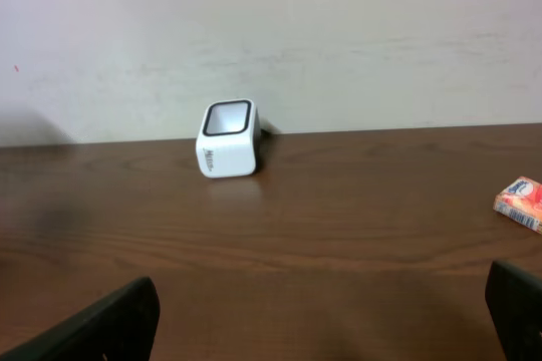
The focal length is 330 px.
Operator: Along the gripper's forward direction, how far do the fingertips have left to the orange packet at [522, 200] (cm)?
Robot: Still 23.2 cm.
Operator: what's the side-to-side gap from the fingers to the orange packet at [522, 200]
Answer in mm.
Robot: Estimate: 220 mm right.
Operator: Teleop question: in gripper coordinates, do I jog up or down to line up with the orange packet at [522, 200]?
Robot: The gripper should go down.
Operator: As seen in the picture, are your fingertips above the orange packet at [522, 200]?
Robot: No.
